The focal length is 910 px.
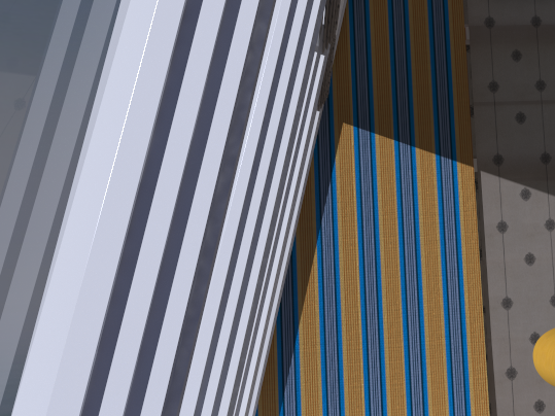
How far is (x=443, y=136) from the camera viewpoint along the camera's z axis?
5.67 metres

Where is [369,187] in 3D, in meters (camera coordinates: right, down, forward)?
(0.57, -0.12, 5.66)

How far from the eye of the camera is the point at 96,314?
1095 mm

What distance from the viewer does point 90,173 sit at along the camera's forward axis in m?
3.38

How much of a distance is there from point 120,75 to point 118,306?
7.97 ft

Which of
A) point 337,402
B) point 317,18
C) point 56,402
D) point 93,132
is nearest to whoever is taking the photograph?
point 56,402

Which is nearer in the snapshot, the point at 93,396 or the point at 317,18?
the point at 93,396

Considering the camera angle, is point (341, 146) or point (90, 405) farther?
point (341, 146)

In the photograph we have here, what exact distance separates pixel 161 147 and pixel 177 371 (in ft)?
0.89

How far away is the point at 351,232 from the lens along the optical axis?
564 cm

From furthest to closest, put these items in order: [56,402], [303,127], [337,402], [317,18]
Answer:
[337,402] → [303,127] → [317,18] → [56,402]

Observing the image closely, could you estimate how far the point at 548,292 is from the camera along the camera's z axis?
5605mm

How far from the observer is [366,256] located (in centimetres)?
563

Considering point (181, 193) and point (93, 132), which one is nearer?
point (181, 193)

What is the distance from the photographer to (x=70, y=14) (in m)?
21.6

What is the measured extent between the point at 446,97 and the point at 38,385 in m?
3.31

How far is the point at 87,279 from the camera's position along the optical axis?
1.10m

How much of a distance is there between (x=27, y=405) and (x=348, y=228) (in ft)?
9.09

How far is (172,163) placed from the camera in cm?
112

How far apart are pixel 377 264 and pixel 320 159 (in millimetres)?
738

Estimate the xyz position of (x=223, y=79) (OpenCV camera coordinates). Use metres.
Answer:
(-0.07, -0.16, 1.14)

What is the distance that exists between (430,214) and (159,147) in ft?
15.2

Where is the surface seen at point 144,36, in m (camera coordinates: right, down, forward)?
(-0.50, -0.65, 3.49)
